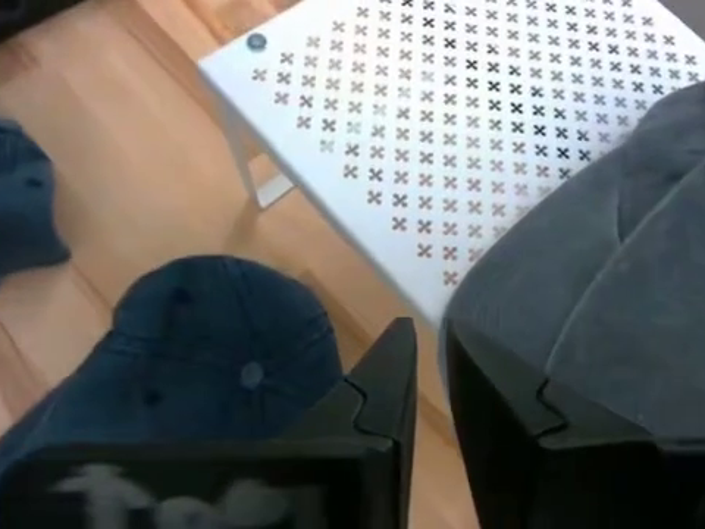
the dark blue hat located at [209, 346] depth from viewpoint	31cm
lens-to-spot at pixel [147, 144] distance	38cm
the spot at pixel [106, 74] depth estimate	40cm
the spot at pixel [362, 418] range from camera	6cm
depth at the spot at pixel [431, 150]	22cm
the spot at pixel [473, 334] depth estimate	9cm
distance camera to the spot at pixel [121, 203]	36cm
